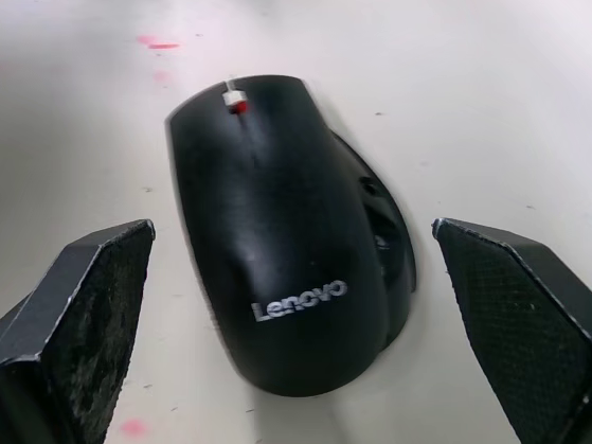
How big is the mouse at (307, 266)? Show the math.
Actual span ~ 11.4 cm
Opposite edges: (237, 78), (350, 381)
Span in pixels = sqrt((350 - 237)**2 + (381 - 78)**2) = 323 px
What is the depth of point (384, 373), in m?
0.129
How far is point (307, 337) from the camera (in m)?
0.114
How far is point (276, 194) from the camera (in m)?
0.131
